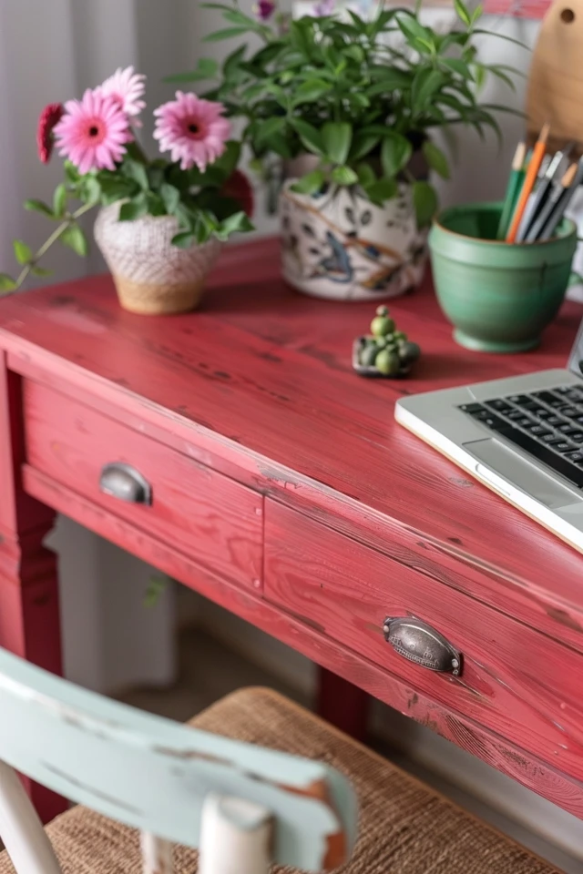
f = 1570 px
How far into the scene is the orange pencil near (528, 182), counting from the camera? Answer: 1.45 meters
Need the farther of the metal cup drawer pull near (422, 645) and the white knitted planter cover near (152, 262) from the camera. Answer: the white knitted planter cover
How far from the orange pencil near (528, 182) is the white knitted planter cover near (152, 262)? Answer: 0.37 meters
What depth does the camera see the pink gerbera daisy near (93, 132) at? Answer: 1.49 meters
